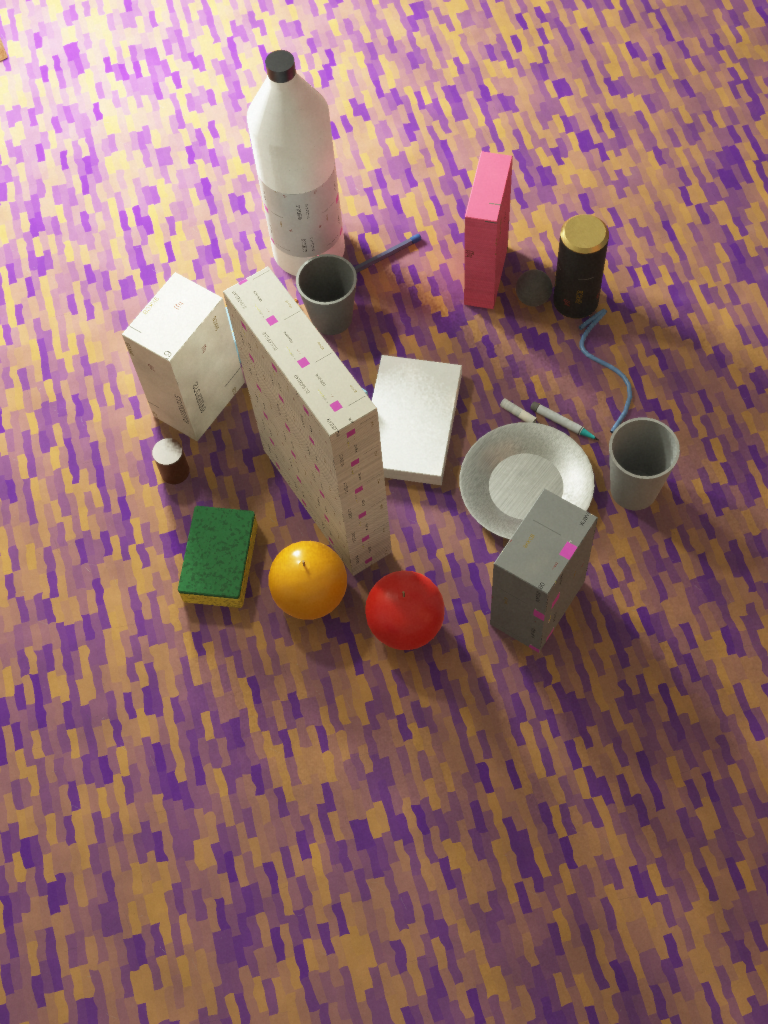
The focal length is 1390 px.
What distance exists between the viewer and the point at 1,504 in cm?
155.7

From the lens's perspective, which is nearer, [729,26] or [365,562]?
[365,562]

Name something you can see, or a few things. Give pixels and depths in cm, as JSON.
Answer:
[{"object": "sponge", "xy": [218, 556], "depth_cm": 148.1}]

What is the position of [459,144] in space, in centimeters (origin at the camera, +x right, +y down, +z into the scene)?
(9.5, -46.3, 175.4)

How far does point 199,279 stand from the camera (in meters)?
1.681

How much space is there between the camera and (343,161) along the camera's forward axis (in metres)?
1.750

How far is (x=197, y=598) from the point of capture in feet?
4.846

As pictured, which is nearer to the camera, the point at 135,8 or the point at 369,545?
the point at 369,545

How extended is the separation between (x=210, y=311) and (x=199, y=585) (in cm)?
28.8

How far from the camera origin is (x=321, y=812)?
4.550ft

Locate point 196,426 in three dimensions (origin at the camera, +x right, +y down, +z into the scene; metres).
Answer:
(-0.210, -0.096, 1.559)

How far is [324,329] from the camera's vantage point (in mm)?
1624

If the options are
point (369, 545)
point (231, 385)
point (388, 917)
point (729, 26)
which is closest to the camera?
point (388, 917)

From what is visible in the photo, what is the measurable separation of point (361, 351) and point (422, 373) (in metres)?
0.088

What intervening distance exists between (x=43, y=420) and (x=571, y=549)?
650 mm

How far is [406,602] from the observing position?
140.1 centimetres

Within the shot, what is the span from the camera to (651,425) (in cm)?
146.3

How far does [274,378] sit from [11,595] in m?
0.424
